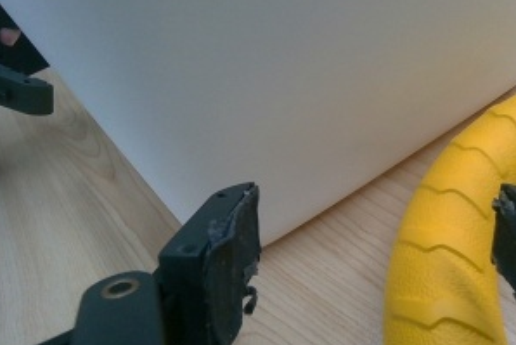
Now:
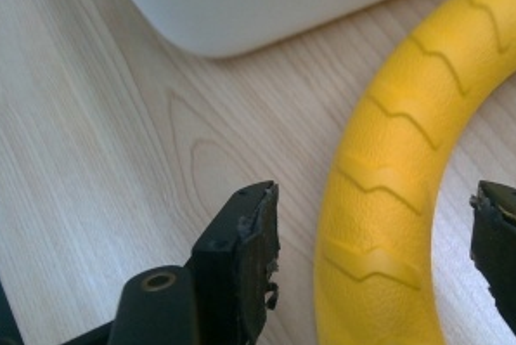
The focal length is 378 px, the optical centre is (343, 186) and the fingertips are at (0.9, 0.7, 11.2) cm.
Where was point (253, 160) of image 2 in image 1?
[298, 341]
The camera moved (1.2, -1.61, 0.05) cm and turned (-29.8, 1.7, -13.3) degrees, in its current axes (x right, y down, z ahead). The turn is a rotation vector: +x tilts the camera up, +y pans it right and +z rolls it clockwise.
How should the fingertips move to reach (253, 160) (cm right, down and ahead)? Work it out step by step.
In image 1: (298, 341)
Lens distortion: small
With the camera's turn undone = (298, 341) rotated by (29.8, -1.7, 13.3) degrees = (279, 123)
Disparity in y = 123 - 160 = -37 px
Pixels from centre = 123 - 186 = -63 px
Depth = (focal length * move down - pixels from centre * move ahead) / disparity = (378 * (-1.61) - (-63) * 0.05) / (-37) = (-608.58 - (-3.15)) / (-37) = -605.43 / (-37) = 16.4 cm
Right of the camera = (x - centre x) * depth / focal length = (253 - 343) * 16.4 / 378 = -3.9 cm
Down from the camera = (y - centre y) * depth / focal length = (160 - 186) * 16.4 / 378 = -1.1 cm
Offset = (right, down, depth) - fingertips = (-3.9, -1.1, 16.4) - (0.9, 0.7, 11.2) = (-4.8, -1.8, 5.2) cm
Between the fingers? no
